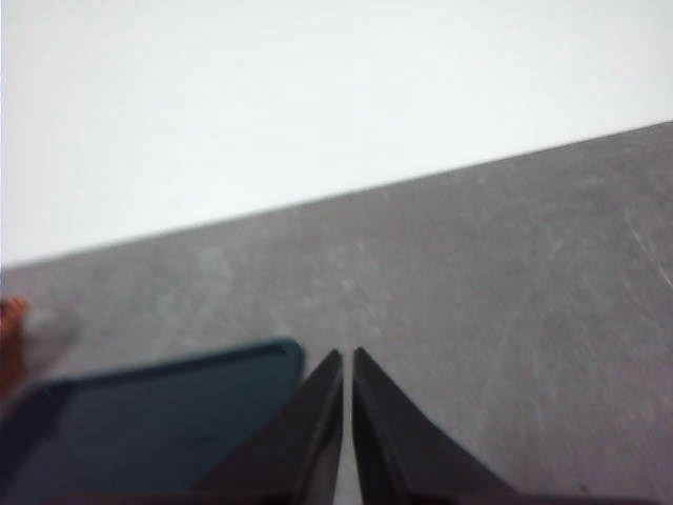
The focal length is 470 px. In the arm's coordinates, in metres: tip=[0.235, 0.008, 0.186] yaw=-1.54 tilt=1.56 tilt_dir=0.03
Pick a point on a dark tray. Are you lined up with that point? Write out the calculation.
Dark tray: pixel (137, 421)
Spot straight below the gripper: below the picture
Gap right in the picture ≈ -0.212 m
Gap up in the picture ≈ 0.197 m
Picture right, in the arm's axes = (cos(yaw), sin(yaw)) = (cos(-1.54), sin(-1.54)) = (0.031, -1.000)
Picture up, in the arm's axes = (-sin(yaw), cos(yaw)) = (1.000, 0.031)
Move = gap right × picture right + gap up × picture up = -0.212 × (0.031, -1.000) + 0.197 × (1.000, 0.031) = (0.190, 0.218) m
Goal = tip + move = (0.235, 0.008) + (0.190, 0.218) = (0.425, 0.226) m
Distance to move = √(0.190² + 0.218²) = 0.289 m
Lined up (within 0.02 m)? 0.289 ≥ 0.02, so no
